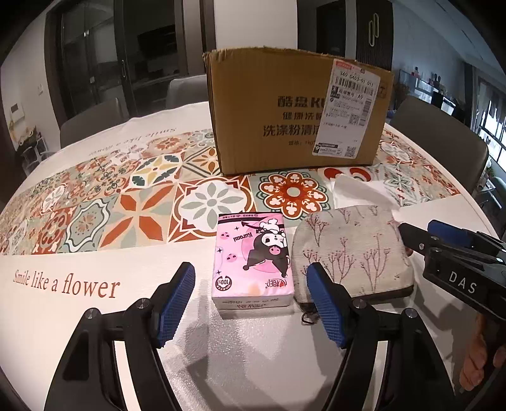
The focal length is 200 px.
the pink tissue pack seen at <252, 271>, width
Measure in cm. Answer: roughly 4.9 cm
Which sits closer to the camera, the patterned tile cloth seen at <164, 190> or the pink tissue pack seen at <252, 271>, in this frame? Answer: the pink tissue pack
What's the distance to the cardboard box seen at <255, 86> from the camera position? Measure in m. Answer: roughly 0.161 m
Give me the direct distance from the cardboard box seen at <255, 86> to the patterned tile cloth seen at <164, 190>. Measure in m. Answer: roughly 0.162 m
